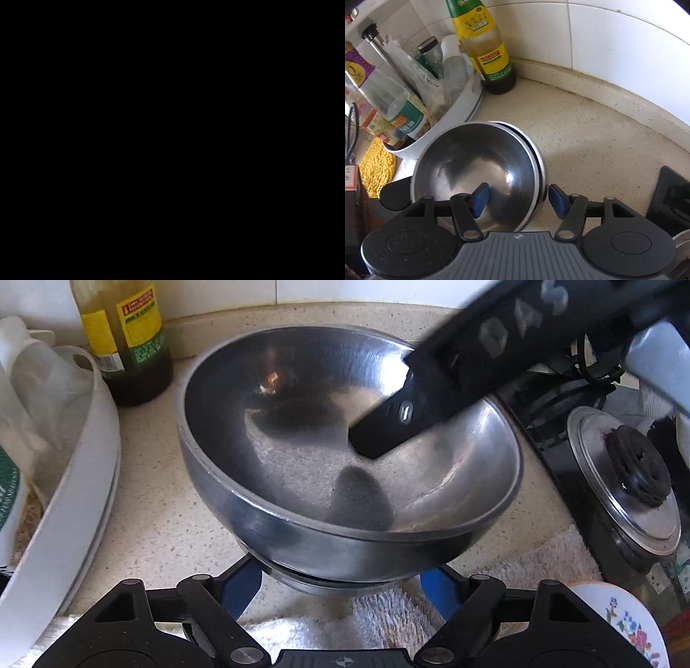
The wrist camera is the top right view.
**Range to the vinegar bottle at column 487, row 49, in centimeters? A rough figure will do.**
21 cm.

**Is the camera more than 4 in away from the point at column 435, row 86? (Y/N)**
Y.

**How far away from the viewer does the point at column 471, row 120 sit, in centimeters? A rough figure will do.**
30 cm.

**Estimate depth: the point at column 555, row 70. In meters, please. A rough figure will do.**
0.25 m.

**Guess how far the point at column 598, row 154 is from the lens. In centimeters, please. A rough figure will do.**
21 cm.

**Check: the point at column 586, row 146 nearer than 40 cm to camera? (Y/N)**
Y.

